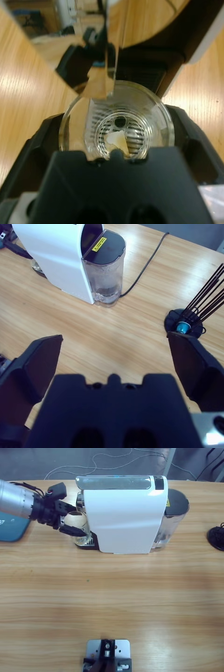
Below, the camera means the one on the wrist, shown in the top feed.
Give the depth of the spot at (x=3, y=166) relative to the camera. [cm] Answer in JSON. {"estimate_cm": 20.5}
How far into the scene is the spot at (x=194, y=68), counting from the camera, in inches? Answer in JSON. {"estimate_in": 7.9}
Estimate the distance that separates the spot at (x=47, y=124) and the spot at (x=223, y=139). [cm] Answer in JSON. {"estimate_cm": 20.5}
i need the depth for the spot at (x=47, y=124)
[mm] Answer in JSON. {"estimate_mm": 95}
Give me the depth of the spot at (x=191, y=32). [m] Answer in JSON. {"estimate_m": 0.063}
